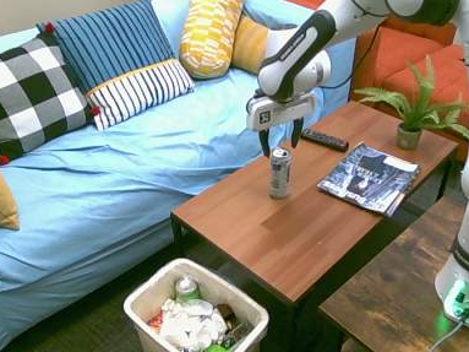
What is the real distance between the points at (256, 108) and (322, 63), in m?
0.203
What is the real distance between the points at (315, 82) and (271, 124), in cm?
19.6
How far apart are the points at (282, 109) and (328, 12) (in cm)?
36.7
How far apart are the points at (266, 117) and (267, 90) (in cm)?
17.0
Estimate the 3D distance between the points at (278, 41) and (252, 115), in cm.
19.3
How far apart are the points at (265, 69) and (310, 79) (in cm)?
10.5
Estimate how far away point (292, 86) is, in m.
1.044
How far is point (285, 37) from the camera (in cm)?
111.5
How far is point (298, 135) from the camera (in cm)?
132.4
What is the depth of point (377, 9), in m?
0.875
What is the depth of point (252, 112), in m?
1.197
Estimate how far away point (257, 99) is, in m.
1.200
